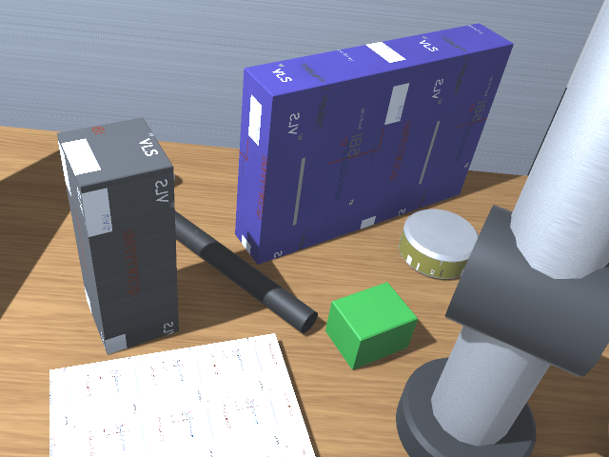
<question>Compare the depth of point [492, 259] and the box at [124, 229]. Which is farther?</question>
<answer>The box at [124, 229]</answer>
<question>As seen in the photo, which lies farther from the camera: the block at [370, 325] or the can at [437, 243]?</question>
<answer>The can</answer>
<question>Of point [79, 296] and point [452, 421], which sits deeper in the scene?</question>
<answer>Point [79, 296]</answer>
